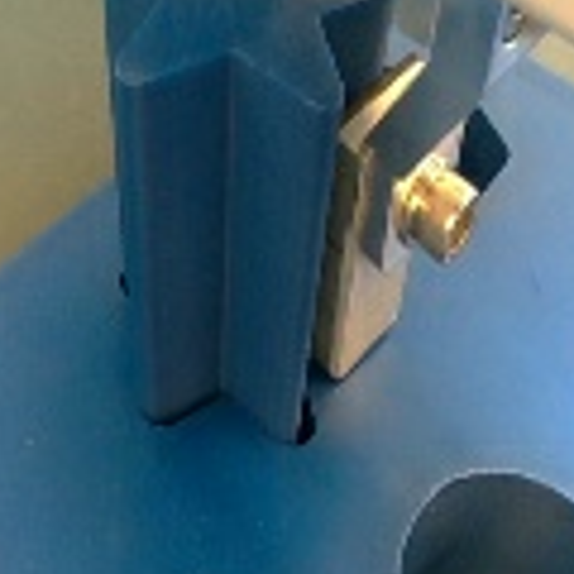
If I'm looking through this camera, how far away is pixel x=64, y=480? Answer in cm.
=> 12.1 centimetres.
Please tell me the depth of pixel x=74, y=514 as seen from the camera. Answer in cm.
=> 11.7 centimetres.
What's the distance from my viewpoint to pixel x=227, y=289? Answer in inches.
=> 4.8 inches.
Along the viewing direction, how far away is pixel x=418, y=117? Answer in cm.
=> 11.3 centimetres.
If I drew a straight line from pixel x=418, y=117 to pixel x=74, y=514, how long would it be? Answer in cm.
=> 7.0 centimetres.
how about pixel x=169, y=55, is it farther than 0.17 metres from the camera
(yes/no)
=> No.
